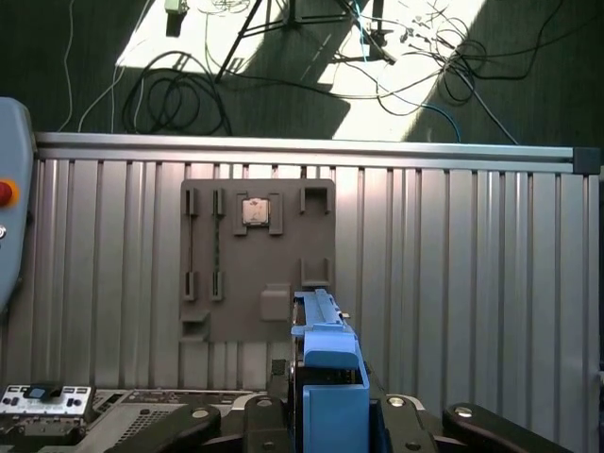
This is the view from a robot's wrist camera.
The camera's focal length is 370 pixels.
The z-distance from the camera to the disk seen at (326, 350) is 5 inches.
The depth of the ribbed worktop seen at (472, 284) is 20 inches.
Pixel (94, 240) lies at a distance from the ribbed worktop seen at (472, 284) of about 21 inches.
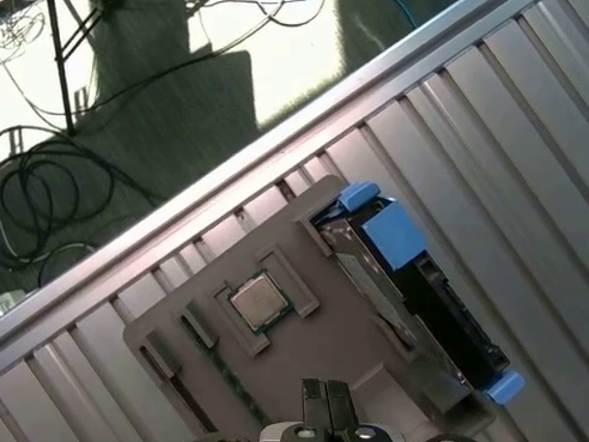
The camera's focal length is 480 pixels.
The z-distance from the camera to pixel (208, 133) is 48 inches.
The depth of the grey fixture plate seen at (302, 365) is 14 inches.
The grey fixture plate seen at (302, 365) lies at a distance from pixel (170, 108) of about 39 inches.
